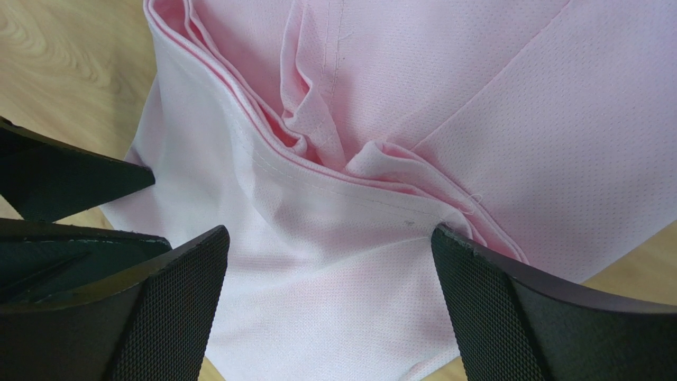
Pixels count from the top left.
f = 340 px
Input: Estimate depth: the surface at (x=439, y=271). Give it in m. Round it. Tell me briefly.
Output: 0.14 m or so.
Input: Say the depth of the surface at (x=350, y=318). Give it in m. Round it. Tell me briefly.
Output: Approximately 0.18 m.
Input: How do the surface at (x=658, y=165) and the surface at (x=118, y=148) compare, which is closer to the camera? Answer in a sentence.
Output: The nearer one is the surface at (x=658, y=165).
